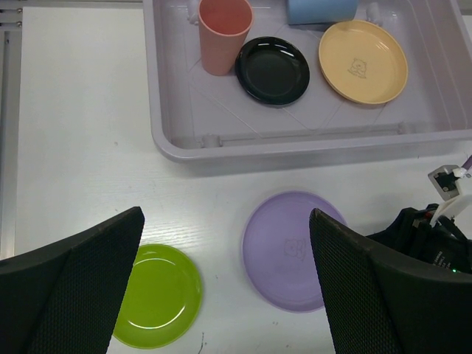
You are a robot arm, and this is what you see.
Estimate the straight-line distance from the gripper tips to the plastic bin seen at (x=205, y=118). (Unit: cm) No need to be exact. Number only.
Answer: 41
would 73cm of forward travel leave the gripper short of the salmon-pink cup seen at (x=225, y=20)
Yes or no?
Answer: no
